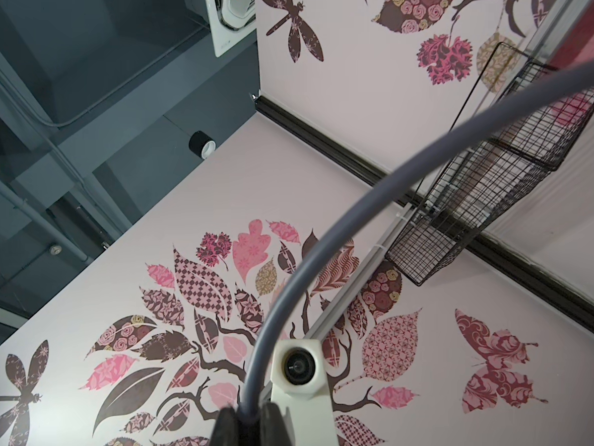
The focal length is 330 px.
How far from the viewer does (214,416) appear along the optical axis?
2.001 feet

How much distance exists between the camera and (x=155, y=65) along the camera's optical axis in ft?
7.554

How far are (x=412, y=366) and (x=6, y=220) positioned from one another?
93.30 inches

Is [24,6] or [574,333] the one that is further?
[24,6]

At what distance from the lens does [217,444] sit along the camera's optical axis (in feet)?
0.242

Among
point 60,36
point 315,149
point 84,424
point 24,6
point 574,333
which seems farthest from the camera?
point 60,36

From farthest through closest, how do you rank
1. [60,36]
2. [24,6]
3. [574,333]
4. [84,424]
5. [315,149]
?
[60,36]
[24,6]
[315,149]
[574,333]
[84,424]

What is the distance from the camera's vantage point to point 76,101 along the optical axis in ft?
6.982

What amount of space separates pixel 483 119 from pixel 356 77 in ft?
2.265

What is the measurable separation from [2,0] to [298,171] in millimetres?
2275

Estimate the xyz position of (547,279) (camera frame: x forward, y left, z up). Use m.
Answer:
(0.722, -0.479, -0.105)

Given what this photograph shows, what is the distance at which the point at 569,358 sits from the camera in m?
0.686

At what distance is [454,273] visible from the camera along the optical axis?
0.757 metres

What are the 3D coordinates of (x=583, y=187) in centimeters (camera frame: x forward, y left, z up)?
(58.6, -43.6, 4.9)

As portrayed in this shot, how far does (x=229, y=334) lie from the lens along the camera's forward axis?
682 millimetres

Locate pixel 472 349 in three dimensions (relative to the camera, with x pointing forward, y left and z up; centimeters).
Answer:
(68.8, -33.1, -22.9)

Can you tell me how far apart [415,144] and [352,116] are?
0.151 metres

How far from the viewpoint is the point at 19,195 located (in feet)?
6.129

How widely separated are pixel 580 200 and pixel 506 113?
0.659 metres

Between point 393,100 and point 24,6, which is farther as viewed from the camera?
point 24,6

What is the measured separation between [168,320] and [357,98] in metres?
0.602

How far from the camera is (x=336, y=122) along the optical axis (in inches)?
32.81

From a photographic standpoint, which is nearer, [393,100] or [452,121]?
[452,121]
